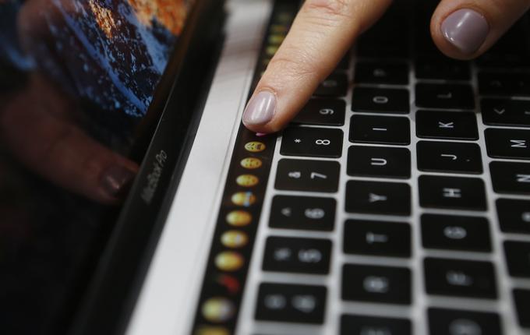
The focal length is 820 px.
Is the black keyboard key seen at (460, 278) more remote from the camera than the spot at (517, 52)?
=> No
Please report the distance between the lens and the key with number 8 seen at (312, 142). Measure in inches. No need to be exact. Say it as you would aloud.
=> Eight inches
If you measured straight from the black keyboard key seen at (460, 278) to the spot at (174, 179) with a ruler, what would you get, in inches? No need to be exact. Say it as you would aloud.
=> Three inches
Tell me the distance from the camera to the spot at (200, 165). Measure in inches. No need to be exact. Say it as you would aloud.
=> Eight inches
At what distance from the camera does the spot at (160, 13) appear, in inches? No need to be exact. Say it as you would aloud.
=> Nine inches
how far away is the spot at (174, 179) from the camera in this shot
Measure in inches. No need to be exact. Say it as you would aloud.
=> Eight inches
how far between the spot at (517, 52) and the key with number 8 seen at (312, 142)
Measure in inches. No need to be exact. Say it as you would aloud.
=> Three inches
